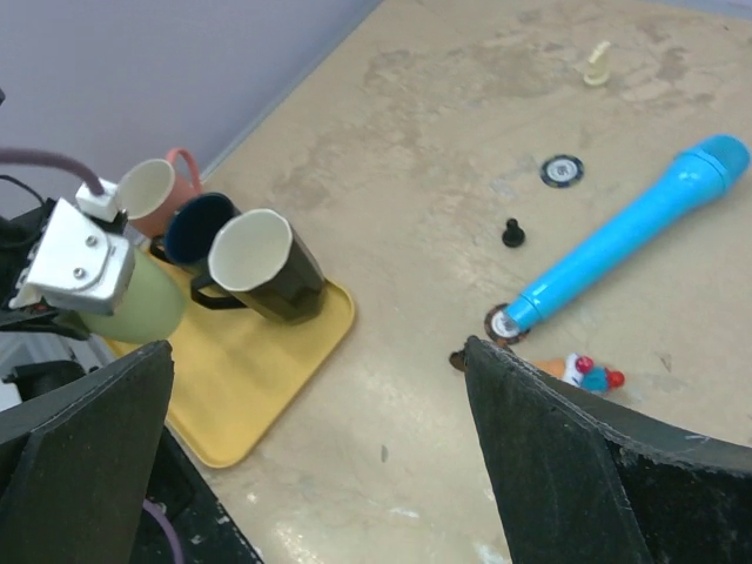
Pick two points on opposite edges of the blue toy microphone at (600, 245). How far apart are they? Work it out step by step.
Real span ≈ 25.2 cm
Edges: (485, 328), (743, 144)
Span in the image = √((743 − 485)² + (328 − 144)²) = 317 px
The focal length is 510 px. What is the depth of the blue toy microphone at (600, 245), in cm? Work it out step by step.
Distance from the camera = focal length × real span / span in the image = 510 × 25.2 / 317 = 40.5 cm
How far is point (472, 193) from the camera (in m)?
0.53
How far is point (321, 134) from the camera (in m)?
0.66
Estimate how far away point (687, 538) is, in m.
0.06
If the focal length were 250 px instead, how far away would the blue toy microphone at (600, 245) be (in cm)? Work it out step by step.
Distance from the camera = focal length × real span / span in the image = 250 × 25.2 / 317 = 19.9 cm
